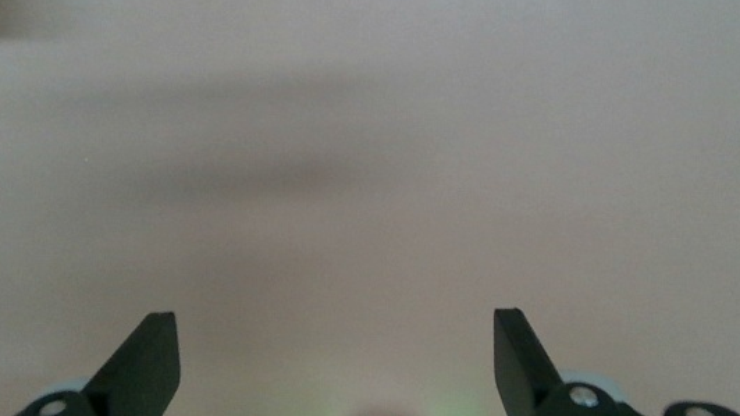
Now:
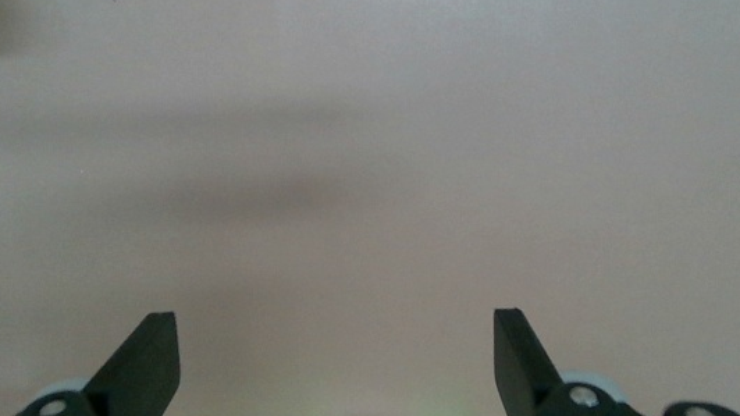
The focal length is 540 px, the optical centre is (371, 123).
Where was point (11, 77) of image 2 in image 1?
[11, 62]
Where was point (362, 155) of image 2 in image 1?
[371, 139]
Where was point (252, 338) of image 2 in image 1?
[262, 325]
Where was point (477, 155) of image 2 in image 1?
[492, 139]
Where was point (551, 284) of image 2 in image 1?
[568, 271]
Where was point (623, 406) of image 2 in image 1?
on the gripper
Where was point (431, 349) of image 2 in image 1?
[444, 337]
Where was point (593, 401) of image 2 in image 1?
on the gripper
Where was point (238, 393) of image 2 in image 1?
[249, 379]
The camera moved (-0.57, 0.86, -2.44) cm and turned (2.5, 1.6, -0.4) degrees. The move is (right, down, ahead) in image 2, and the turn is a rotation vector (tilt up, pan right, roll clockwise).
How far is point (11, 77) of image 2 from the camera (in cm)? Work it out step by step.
Match in image 1: (11, 62)
Lens distortion: small
With the camera's turn undone = (11, 62) rotated by (-2.5, -1.6, 0.4) degrees = (-9, 82)
Shift in x = -9 - 11 = -20 px
Pixels from centre = -9 - 371 = -380 px
Depth = (focal length * move right - pixels from centre * move ahead) / shift = (540 * (-0.57) - (-380) * (-2.44)) / (-20) = (-307.8 - 927.2) / (-20) = -1235 / (-20) = 61.8 cm
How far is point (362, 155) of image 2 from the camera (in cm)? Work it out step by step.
Match in image 1: (371, 139)
Lens distortion: small
With the camera's turn undone = (371, 139) rotated by (-2.5, -1.6, 0.4) degrees = (356, 163)
Shift in y = 163 - 155 = 8 px, too small to triangulate
Depth: about 64.8 cm
